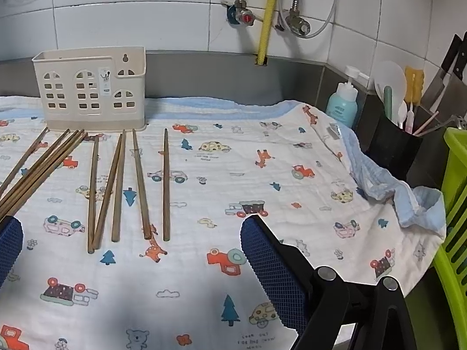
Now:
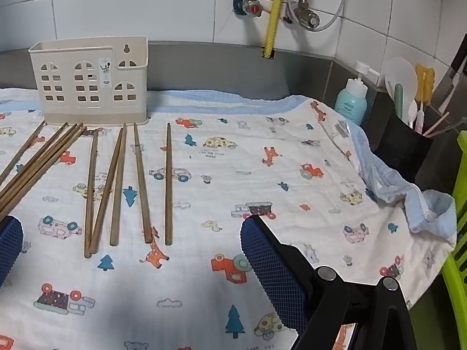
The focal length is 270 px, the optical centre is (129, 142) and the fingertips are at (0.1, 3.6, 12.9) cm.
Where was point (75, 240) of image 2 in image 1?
[78, 237]
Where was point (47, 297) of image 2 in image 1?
[53, 290]
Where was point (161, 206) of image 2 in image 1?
[159, 206]
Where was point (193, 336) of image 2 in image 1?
[190, 324]
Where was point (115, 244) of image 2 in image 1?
[116, 240]
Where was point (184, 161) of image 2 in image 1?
[180, 164]
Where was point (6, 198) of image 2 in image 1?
[12, 200]
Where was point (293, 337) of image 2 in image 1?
[290, 334]
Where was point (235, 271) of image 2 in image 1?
[229, 264]
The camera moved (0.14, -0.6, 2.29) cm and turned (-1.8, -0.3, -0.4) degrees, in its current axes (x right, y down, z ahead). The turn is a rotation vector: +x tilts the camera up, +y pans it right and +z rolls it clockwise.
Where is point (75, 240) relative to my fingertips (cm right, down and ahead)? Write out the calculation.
Same point in image 1: (78, 237)
Lens distortion: small
Corrected for the turn = (78, 237) rotated by (1.8, 0.3, 0.4) degrees = (79, 227)
Disparity in y = 227 - 240 = -13 px
Pixels from centre = 227 - 142 = 85 px
Depth = (focal length × move down - pixels from centre × move ahead) / disparity = (270 × (-0.6) - 85 × 2.29) / (-13) = (-162 - 194.65) / (-13) = -356.65 / (-13) = 27.4 cm
Right of the camera ≈ -5.8 cm
Down from the camera ≈ 10.6 cm
Offset = (right, down, depth) - fingertips = (-5.8, 10.6, 27.4) - (0.1, 3.6, 12.9) = (-5.9, 7.0, 14.5) cm
Would closing now pinch that exact spot? no
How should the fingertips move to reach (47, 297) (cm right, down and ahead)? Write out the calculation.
Same point in image 1: (53, 290)
Lens distortion: too large to triangulate
Estimated depth ≈ 22.0 cm
Right of the camera ≈ -7.9 cm
Down from the camera ≈ 14.9 cm
Offset = (right, down, depth) - fingertips = (-7.9, 14.9, 22.0) - (0.1, 3.6, 12.9) = (-8.0, 11.3, 9.1) cm
Would closing now pinch that exact spot? no
